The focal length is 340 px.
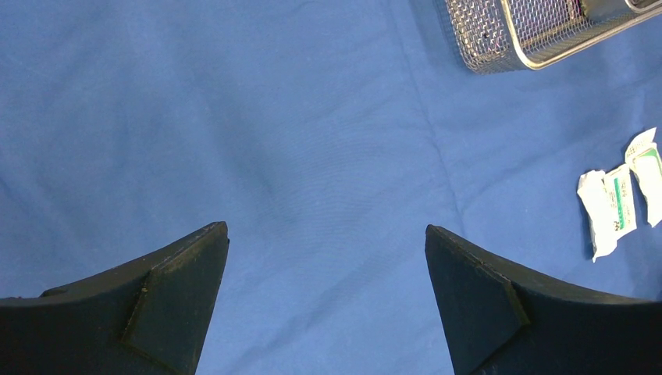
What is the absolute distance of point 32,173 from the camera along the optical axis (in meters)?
0.217

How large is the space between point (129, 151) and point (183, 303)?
0.172m

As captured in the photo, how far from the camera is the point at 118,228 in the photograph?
0.776ft

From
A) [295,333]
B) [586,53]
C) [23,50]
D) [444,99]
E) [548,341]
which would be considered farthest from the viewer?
[586,53]

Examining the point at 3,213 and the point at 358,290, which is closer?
the point at 3,213

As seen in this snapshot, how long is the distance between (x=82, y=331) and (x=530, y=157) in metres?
0.413

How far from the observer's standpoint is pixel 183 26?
0.240 metres

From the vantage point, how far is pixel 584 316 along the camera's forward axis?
0.057 metres

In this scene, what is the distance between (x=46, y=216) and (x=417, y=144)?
293 millimetres

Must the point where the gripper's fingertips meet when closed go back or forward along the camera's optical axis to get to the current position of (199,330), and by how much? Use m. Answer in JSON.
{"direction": "back", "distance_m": 0.031}

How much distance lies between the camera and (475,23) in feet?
0.944

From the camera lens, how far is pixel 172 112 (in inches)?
9.56

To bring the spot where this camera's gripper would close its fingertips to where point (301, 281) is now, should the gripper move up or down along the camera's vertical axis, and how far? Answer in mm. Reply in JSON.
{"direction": "down", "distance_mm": 61}

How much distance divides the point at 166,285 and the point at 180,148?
6.87 inches

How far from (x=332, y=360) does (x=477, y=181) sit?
0.226m

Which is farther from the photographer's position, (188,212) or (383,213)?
(383,213)

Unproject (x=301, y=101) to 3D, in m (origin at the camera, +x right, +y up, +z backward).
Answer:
(-0.024, 0.072, -0.276)

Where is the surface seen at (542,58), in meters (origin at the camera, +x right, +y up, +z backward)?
(0.178, 0.110, -0.281)

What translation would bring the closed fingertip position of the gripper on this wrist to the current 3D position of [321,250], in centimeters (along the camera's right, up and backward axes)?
(-0.6, -3.5, -14.3)

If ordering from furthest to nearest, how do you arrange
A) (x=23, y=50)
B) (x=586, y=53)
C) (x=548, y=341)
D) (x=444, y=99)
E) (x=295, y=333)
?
(x=586, y=53) → (x=444, y=99) → (x=295, y=333) → (x=23, y=50) → (x=548, y=341)

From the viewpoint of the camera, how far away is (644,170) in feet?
1.440

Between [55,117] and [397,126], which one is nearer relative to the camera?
[55,117]

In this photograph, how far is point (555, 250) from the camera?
0.399 metres

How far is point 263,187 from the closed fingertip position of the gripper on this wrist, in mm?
133

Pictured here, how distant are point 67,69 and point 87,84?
0.044ft

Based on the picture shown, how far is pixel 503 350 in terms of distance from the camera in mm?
83

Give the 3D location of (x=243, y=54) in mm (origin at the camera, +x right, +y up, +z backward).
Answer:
(-66, 103, -256)
